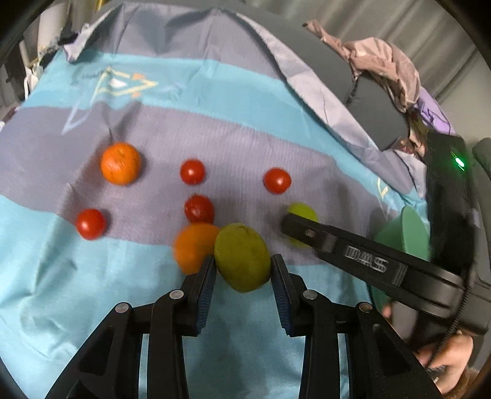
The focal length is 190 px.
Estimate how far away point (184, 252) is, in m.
0.130
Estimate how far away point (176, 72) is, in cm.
28.9
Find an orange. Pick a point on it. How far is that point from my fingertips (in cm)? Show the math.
Where the fingertips would meet: at (244, 259), depth ≈ 13.1 cm
Orange: at (192, 245), depth ≈ 13.1 cm
Ahead = object depth - fingertip depth = 13.1 - 13.1 = 0.0 cm
Right of the fingertips ≈ -3.7 cm
Down from the fingertips ≈ -0.9 cm
Distance = √(ahead² + right² + down²) = √(0.0² + (-3.7)² + (-0.9)²) = 3.8 cm
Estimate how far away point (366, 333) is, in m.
0.048
